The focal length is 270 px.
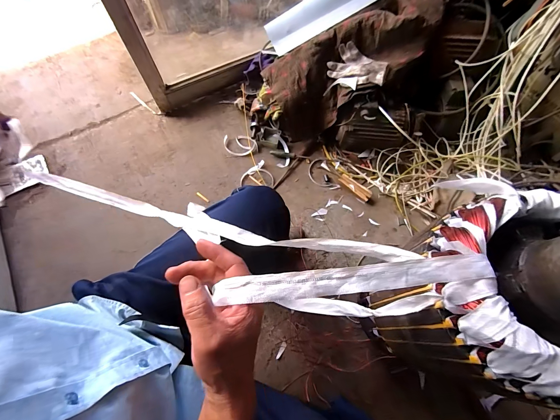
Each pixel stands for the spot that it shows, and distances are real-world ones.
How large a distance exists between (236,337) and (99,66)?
158.1cm

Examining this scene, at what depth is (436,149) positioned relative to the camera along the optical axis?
100.7 cm

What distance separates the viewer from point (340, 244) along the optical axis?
1.236ft

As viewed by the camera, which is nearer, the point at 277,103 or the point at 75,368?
the point at 75,368

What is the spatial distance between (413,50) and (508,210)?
78.5 centimetres

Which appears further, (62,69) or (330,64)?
(62,69)

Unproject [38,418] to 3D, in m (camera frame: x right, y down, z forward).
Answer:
(-0.184, 0.158, 0.202)

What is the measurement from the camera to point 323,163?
1.056 meters

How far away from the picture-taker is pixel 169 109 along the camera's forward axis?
1.145 metres

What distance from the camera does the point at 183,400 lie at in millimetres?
369

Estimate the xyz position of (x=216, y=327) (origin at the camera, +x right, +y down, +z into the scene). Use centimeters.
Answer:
(-5.3, 9.8, 22.2)

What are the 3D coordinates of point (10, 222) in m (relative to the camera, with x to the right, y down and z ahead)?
(-0.948, 0.044, 0.939)

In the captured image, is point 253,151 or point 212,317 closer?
point 212,317

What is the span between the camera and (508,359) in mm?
252

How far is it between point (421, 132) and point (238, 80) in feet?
2.608

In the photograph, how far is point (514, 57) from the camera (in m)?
0.807

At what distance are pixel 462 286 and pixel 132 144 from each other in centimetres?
117.1

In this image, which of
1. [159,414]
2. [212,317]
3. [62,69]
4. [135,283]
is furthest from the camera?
[62,69]

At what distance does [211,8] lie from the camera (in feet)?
3.066

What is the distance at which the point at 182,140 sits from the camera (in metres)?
1.118

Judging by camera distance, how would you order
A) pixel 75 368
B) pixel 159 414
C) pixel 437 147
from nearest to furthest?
pixel 75 368 < pixel 159 414 < pixel 437 147

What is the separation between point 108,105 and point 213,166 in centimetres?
60.5

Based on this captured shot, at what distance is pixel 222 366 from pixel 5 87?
5.630ft
